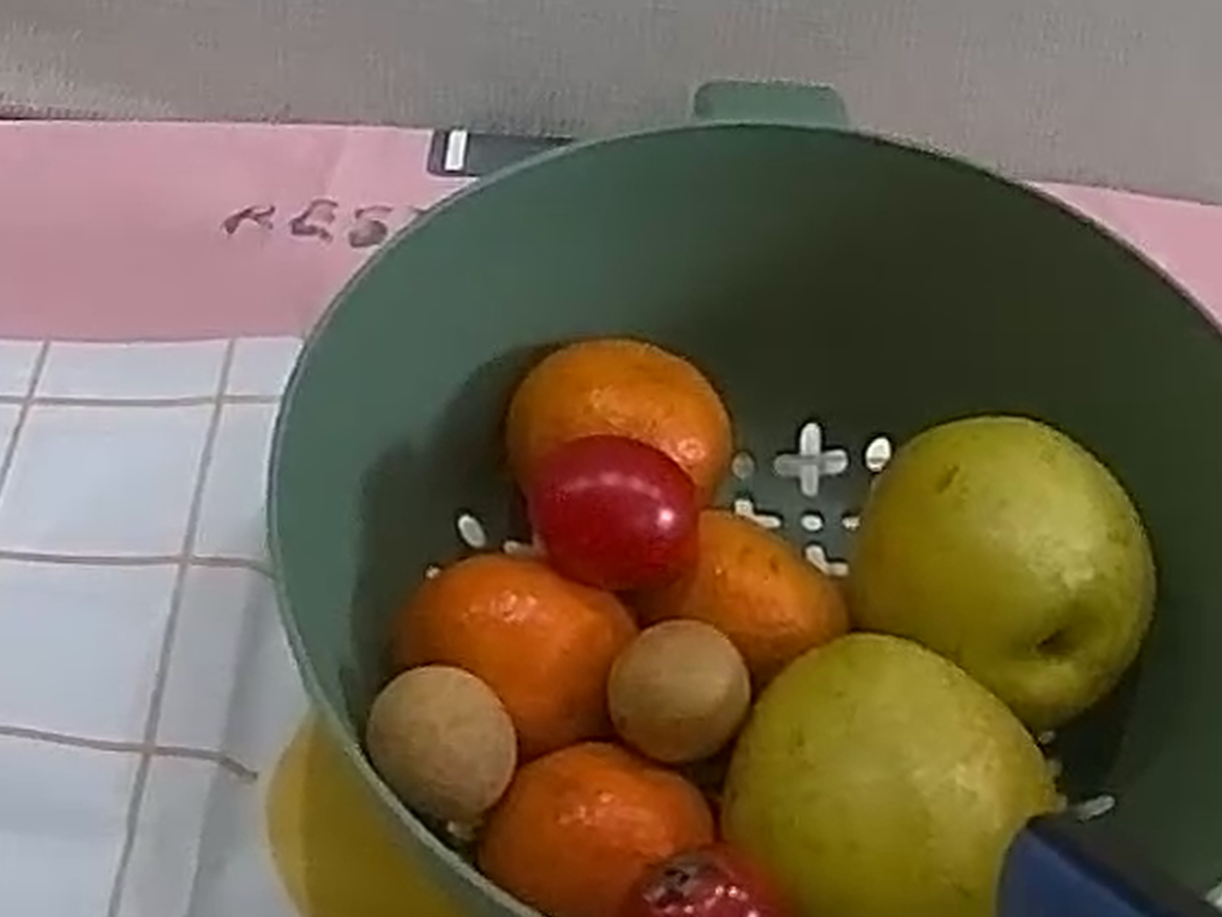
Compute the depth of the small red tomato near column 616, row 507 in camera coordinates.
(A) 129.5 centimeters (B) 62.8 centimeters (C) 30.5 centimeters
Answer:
C
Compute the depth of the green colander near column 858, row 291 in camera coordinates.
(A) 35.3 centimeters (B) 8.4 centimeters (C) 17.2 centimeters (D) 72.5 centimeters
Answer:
A
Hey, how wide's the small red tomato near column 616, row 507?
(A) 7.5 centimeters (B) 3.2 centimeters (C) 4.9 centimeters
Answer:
B
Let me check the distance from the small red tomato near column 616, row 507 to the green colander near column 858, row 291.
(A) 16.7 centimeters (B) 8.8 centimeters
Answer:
B
